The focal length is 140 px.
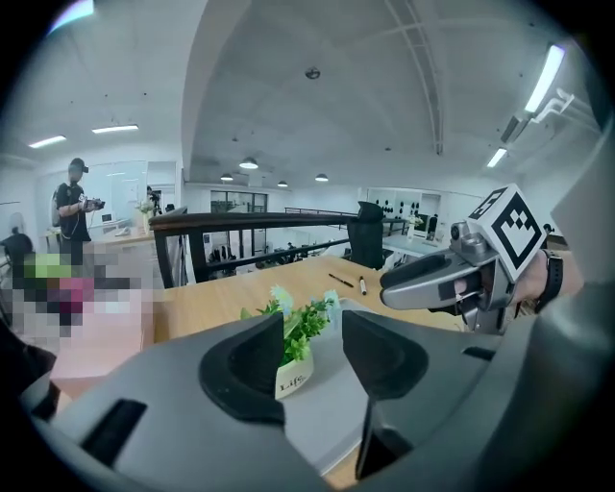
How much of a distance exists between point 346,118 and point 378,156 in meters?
2.66

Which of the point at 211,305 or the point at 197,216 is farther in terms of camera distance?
the point at 197,216

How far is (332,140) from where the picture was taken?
4405 mm

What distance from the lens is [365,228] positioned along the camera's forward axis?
1.19 meters

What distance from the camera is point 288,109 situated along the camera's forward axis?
2793mm

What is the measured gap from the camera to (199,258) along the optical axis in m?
0.54

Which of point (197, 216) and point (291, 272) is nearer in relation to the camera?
point (197, 216)

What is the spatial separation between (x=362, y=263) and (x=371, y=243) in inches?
7.96

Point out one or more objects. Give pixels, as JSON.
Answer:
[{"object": "pot", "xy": [293, 370]}]

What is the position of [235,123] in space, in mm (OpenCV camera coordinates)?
(-2108, -3406, 3193)

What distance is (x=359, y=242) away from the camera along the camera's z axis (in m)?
1.16

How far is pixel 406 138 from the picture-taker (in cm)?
334.8

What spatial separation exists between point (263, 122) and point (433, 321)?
5.04 m

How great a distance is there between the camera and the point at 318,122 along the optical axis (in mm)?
3372

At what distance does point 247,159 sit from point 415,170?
5.53 meters

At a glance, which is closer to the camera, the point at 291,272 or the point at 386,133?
the point at 291,272

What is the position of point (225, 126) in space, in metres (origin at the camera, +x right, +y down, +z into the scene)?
(-2.480, -3.420, 3.232)

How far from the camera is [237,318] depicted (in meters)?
0.36
